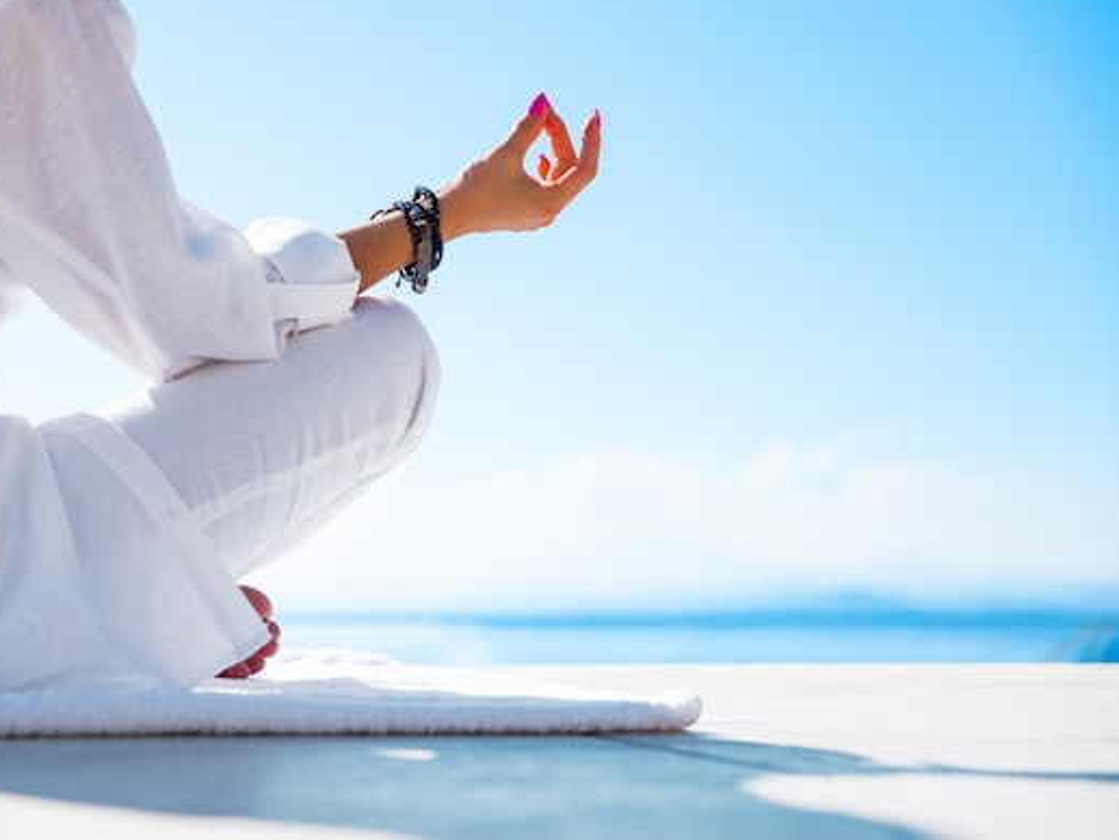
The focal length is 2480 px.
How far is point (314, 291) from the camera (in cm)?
169.1
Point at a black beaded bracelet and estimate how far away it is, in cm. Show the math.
Location: (420, 234)
Endpoints: (418, 187), (420, 291)
Apparent size = √((420 - 418)² + (291 - 187)²) = 104 px
Actual size ≈ 7.5 cm
Depth = focal length × actual size / apparent size = 2480 × 7.5 / 104 = 178.8 cm
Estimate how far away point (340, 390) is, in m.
1.73
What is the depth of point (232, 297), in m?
1.65
